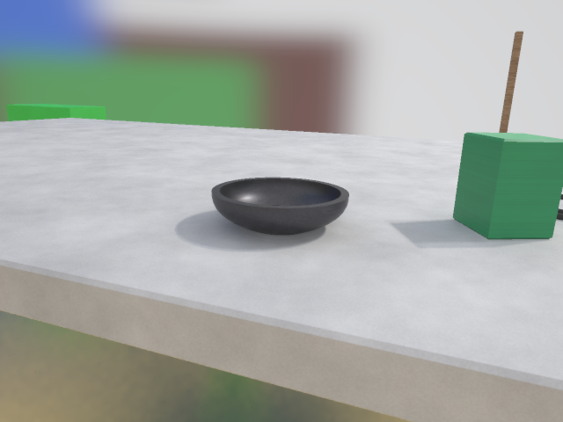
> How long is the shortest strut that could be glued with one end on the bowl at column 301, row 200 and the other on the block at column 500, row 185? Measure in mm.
About 77 millimetres
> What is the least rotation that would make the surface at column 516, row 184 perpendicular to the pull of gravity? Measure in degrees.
About 90°
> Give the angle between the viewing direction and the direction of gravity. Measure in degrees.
About 75°
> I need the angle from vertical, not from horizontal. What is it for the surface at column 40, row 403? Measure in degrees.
About 90°
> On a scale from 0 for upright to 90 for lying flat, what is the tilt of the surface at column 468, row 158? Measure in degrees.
About 0°
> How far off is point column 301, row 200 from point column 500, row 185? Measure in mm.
About 122 millimetres
